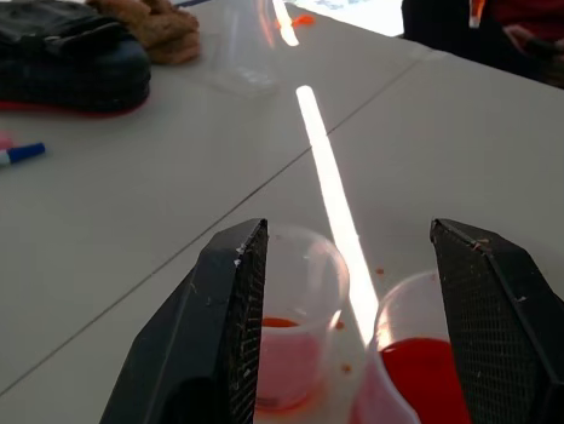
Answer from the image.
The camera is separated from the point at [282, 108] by 566 millimetres.
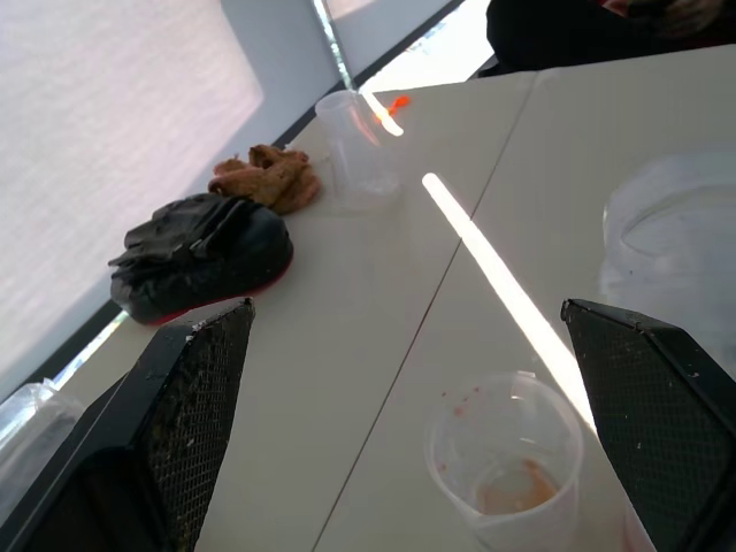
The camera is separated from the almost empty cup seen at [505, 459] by 272 millimetres.
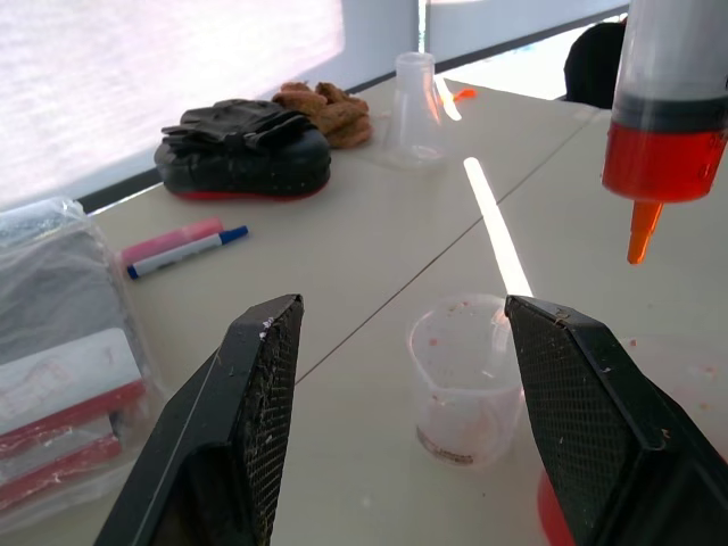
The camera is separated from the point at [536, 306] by 92 millimetres.
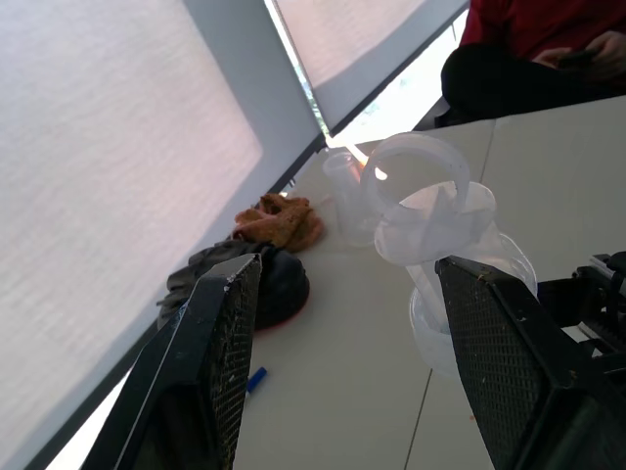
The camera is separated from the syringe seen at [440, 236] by 115 millimetres.
